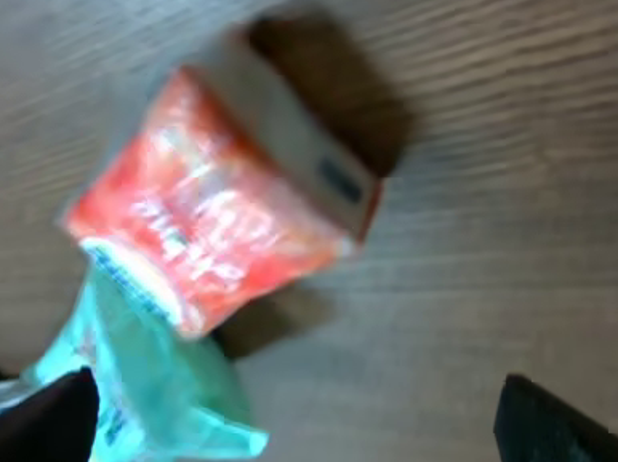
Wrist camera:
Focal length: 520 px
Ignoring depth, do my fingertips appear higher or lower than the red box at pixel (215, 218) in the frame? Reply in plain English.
In the frame, the fingertips appear lower than the red box at pixel (215, 218).
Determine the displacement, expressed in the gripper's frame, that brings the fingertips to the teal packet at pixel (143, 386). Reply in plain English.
The fingertips will meet the teal packet at pixel (143, 386) after a gripper-frame move of 4.6 cm left, 4.2 cm down and 4.7 cm forward.
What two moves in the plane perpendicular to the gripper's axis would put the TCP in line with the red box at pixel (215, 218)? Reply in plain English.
The in-plane displacement from the gripper axis to the red box at pixel (215, 218) amounts to 1.7 cm left and 2.4 cm up.
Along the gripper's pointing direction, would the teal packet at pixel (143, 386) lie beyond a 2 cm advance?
yes
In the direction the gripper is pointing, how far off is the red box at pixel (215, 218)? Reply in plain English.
Projected onto the approach axis, the distance from the fingertips to the red box at pixel (215, 218) comes to 2.7 cm.
